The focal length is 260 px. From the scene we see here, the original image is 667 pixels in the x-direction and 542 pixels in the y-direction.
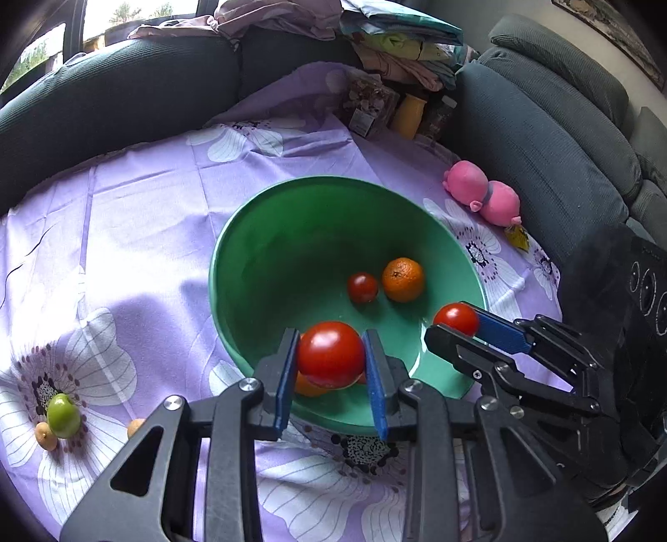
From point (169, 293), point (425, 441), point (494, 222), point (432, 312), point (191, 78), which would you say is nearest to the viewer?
point (425, 441)

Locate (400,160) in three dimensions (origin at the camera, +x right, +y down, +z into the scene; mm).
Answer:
(131, -222, 460)

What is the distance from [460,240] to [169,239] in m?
0.392

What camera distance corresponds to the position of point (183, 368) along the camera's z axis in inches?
5.68

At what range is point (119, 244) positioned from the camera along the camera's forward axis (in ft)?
0.655

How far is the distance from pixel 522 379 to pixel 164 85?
57.5cm

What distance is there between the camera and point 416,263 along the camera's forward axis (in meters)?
0.236

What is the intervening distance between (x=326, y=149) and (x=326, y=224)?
18.8 cm

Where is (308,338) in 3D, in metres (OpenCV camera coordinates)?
(-0.011, 0.029, 0.109)

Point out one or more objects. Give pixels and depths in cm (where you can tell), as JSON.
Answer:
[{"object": "green bowl", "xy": [267, 234], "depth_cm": 21.3}, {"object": "pink plush toy", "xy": [484, 196], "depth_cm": 41.9}, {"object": "grey sofa", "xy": [542, 138]}, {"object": "green fruit", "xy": [63, 415]}, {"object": "purple flowered cloth", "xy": [138, 217], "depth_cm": 22.5}, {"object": "red tomato", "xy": [332, 355], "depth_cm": 10.1}]

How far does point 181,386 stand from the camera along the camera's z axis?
142 mm

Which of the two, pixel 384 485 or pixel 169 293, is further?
pixel 169 293

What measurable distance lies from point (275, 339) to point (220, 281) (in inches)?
2.97

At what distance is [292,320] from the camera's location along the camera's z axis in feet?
0.695

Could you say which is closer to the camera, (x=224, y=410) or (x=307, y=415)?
(x=224, y=410)

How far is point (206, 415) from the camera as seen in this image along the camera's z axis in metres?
0.065

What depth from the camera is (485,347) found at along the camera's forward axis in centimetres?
11.0

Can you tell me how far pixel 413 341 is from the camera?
228 mm
